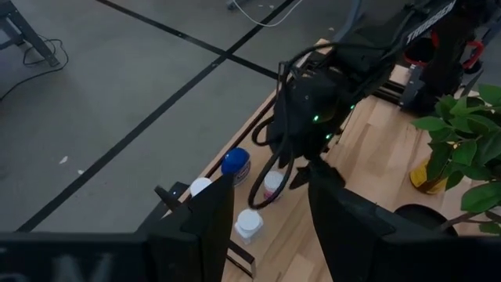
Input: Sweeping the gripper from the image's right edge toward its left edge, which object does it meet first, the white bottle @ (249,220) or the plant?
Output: The plant
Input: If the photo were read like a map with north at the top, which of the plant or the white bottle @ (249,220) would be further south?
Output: The white bottle
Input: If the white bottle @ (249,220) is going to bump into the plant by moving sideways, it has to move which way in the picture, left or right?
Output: Right
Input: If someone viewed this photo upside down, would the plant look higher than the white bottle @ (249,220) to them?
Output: No
